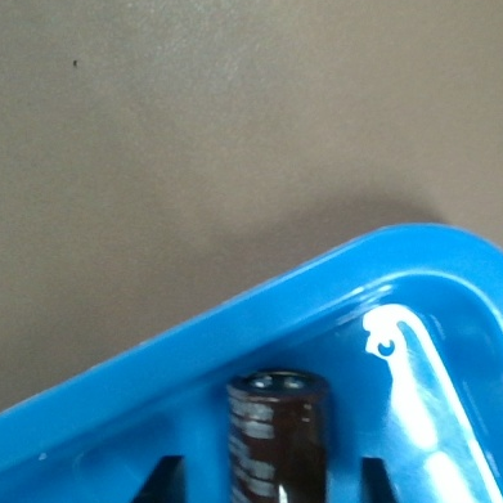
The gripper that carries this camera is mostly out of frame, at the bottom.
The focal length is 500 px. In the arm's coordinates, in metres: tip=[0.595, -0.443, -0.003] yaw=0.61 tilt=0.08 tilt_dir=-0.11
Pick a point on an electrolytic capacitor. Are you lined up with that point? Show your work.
Electrolytic capacitor: pixel (277, 484)
Where the gripper would land: (271, 498)
Error right in the image ≈ 0.002 m
Error up in the image ≈ 0.022 m
Image right, in the arm's axes = (cos(yaw), sin(yaw)) = (cos(0.61), sin(0.61)) = (0.820, 0.573)
Image up, in the arm's axes = (-sin(yaw), cos(yaw)) = (-0.573, 0.820)
Move = error right × image right + error up × image up = 0.002 × (0.820, 0.573) + 0.022 × (-0.573, 0.820) = (-0.011, 0.019) m
Target = tip + move = (0.595, -0.443) + (-0.011, 0.019) = (0.584, -0.424) m
Distance to move = √((-0.011)² + 0.019²) = 0.022 m
Lined up (within 0.02 m)? 0.022 ≥ 0.02, so no
